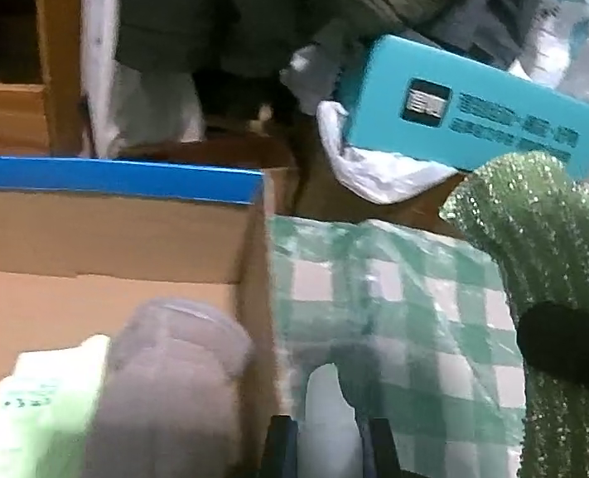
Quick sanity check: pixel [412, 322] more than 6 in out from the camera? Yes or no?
Yes
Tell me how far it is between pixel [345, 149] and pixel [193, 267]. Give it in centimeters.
28.5 cm
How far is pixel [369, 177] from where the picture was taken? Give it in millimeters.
574 mm
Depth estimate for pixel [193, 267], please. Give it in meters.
0.351 m
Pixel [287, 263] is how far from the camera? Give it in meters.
0.387 m
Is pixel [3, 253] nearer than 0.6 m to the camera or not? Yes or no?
Yes
